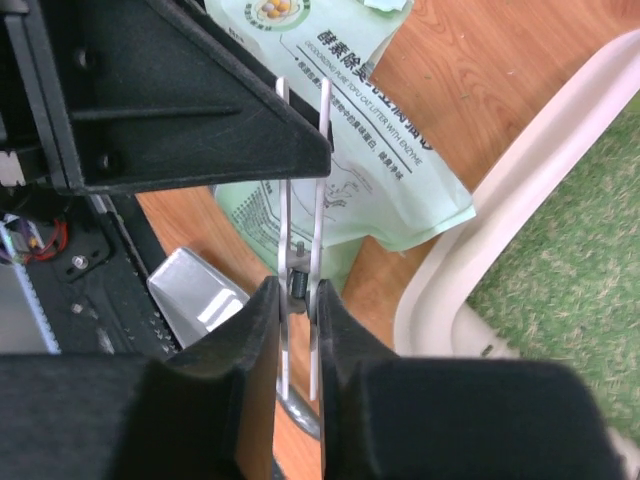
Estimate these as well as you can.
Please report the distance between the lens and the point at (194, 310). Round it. 0.40 meters
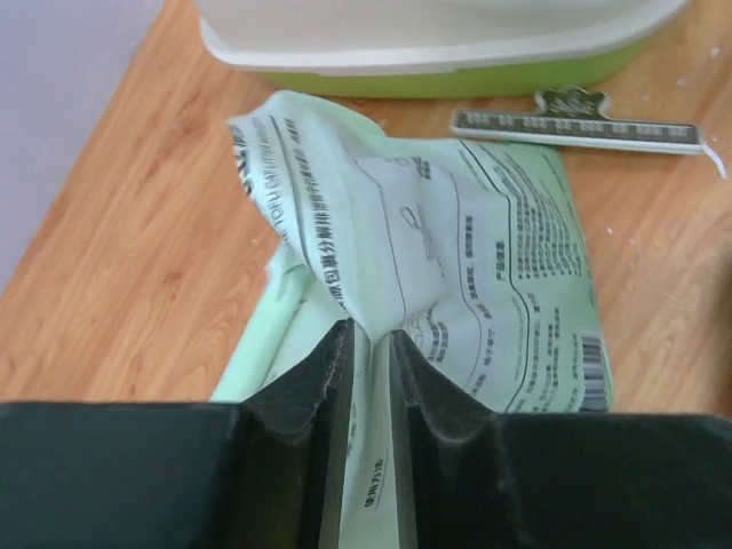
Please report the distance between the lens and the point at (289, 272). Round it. 0.17 meters
